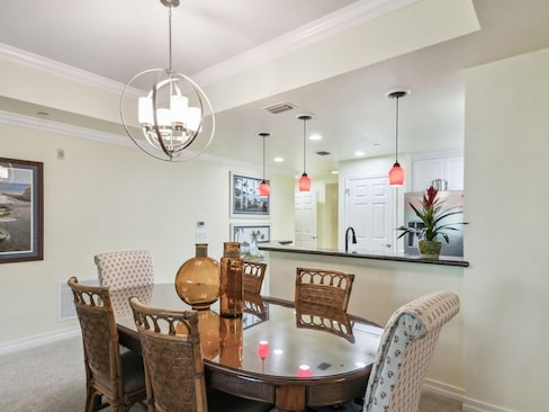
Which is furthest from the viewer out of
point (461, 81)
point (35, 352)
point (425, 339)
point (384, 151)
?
point (384, 151)

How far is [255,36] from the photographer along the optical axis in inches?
102

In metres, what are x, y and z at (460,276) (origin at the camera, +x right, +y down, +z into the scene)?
(1.42, 0.54, 2.36)

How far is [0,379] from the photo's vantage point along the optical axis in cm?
271

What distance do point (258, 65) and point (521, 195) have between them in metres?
2.30

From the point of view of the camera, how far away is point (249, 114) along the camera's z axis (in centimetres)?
324

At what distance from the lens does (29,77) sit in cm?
296

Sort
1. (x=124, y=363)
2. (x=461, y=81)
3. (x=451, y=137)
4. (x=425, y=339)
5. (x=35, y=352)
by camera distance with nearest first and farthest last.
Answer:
(x=425, y=339) → (x=124, y=363) → (x=461, y=81) → (x=35, y=352) → (x=451, y=137)

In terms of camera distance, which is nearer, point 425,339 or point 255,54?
point 425,339

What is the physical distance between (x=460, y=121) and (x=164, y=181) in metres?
3.93

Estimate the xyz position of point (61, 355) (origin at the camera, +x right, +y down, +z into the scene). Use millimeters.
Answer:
(-2135, 1497, 3198)

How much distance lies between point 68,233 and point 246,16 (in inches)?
123

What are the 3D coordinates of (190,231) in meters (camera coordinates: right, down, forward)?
(-1.34, 0.41, 5.10)

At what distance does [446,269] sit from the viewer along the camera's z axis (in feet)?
8.02

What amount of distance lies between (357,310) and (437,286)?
782mm

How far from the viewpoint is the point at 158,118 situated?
7.22 ft

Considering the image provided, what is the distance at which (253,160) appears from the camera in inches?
232

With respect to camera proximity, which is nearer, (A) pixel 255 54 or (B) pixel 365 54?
(B) pixel 365 54

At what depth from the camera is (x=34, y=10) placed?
2.29 meters

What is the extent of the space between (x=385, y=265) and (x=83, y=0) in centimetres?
304

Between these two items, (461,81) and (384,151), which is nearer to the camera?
(461,81)

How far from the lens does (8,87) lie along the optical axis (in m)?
2.85

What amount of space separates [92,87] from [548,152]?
398cm
